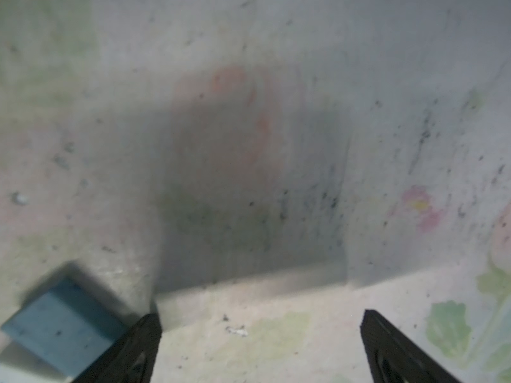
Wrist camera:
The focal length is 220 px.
How big is the gap between the gripper tips and the blue eraser at <62, 321>?
A) 7.5 centimeters B) 4.0 centimeters C) 2.2 centimeters D) 13.9 centimeters
A)
